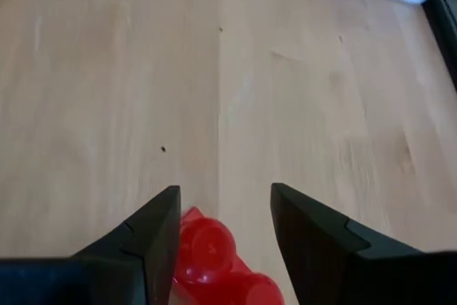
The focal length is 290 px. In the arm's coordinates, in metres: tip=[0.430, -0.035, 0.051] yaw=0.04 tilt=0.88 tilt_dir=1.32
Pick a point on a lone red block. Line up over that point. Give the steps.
Lone red block: pixel (211, 253)
Where the gripper would land: (202, 211)
Offset right in the image: about 0.003 m
Offset up in the image: about -0.018 m
Image right, in the arm's axes = (cos(yaw), sin(yaw)) = (cos(0.04), sin(0.04)) = (0.999, 0.040)
Image up, in the arm's axes = (-sin(yaw), cos(yaw)) = (-0.040, 0.999)
Move = offset right * image right + offset up * image up = 0.003 * (0.999, 0.040) + (-0.018) * (-0.040, 0.999) = (0.004, -0.018) m
Goal = tip + move = (0.430, -0.035) + (0.004, -0.018) = (0.434, -0.053) m
Length of the move = sqrt(0.004^2 + (-0.018)^2) = 0.018 m
Lined up to begin with (within 0.02 m)? 0.018 < 0.02, so yes
